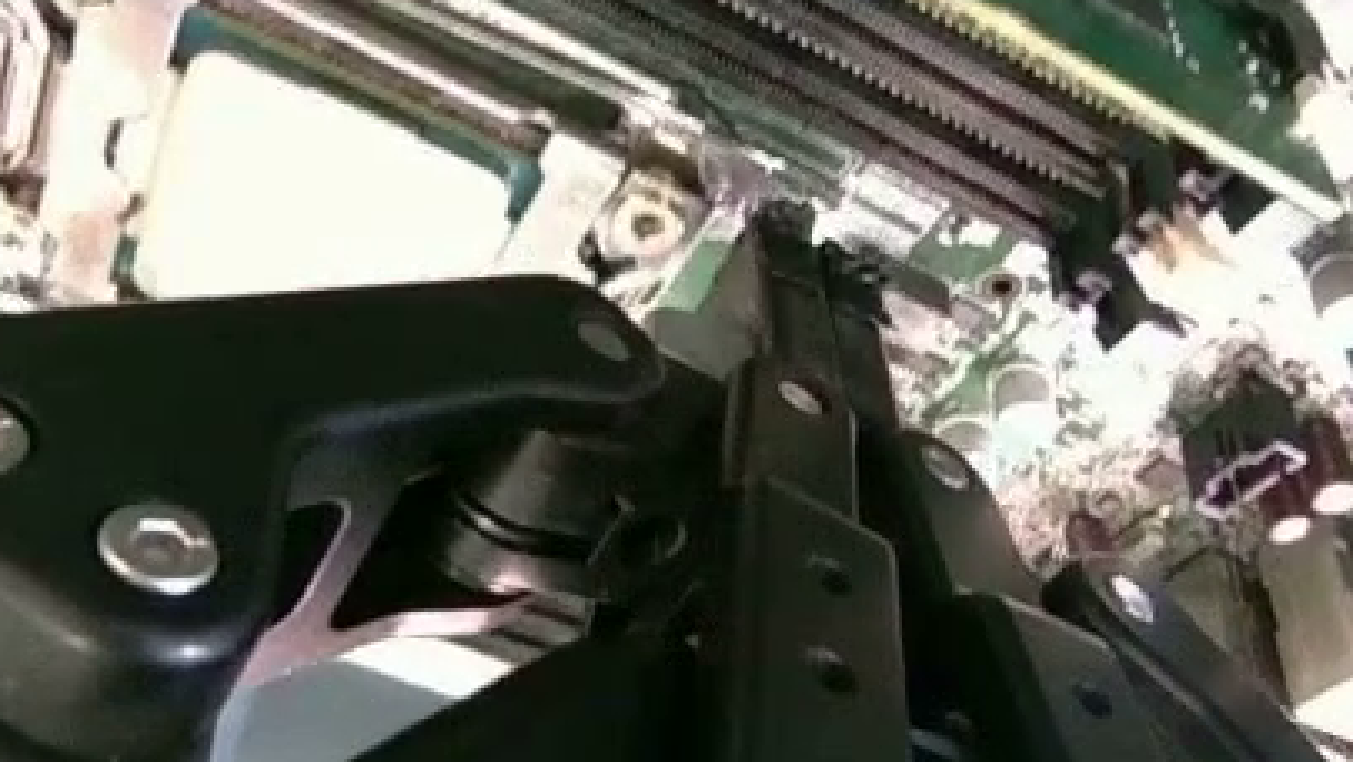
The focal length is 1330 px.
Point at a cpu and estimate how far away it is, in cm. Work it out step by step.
Position in the image: (312, 178)
Edge pixels: (155, 164), (493, 259)
Span in pixels = sqrt((493 - 155)^2 + (259 - 164)^2) = 351 px
Physical span ≈ 4.1 cm
Distance = focal length * physical span / span in pixels = 1330 * 4.1 / 351 = 15.5 cm
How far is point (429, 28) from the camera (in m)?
0.146
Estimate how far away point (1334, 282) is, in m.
0.155
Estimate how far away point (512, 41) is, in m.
0.145
